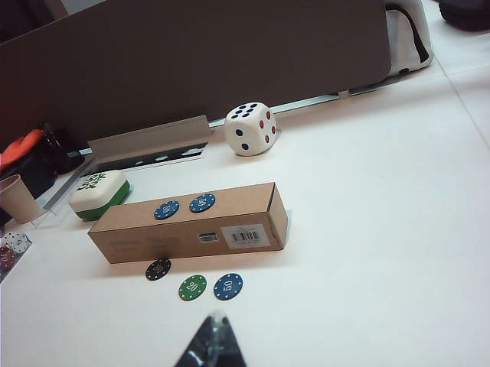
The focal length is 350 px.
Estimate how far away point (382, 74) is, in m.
0.73
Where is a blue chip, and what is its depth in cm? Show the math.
Position in the image: (228, 286)
Endpoints: (215, 295), (241, 277)
Apparent size = √((241 − 215)² + (295 − 277)²) = 32 px
Real size ≈ 3.9 cm
Depth = focal length × real size ÷ apparent size = 350 × 3.9 ÷ 32 = 42.7 cm
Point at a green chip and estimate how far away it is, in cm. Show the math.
Position in the image: (193, 287)
Endpoints: (179, 294), (205, 281)
Apparent size = √((205 − 179)² + (294 − 281)²) = 29 px
Real size ≈ 3.7 cm
Depth = focal length × real size ÷ apparent size = 350 × 3.7 ÷ 29 = 44.7 cm
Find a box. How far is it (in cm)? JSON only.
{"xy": [246, 221], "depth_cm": 44.7}
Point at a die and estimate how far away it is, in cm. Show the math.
Position in the image: (250, 126)
Endpoints: (224, 133), (275, 124)
Apparent size = √((275 − 224)² + (133 − 124)²) = 52 px
Real size ≈ 10.6 cm
Depth = focal length × real size ÷ apparent size = 350 × 10.6 ÷ 52 = 71.3 cm
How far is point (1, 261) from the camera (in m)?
0.65
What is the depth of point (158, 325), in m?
0.43
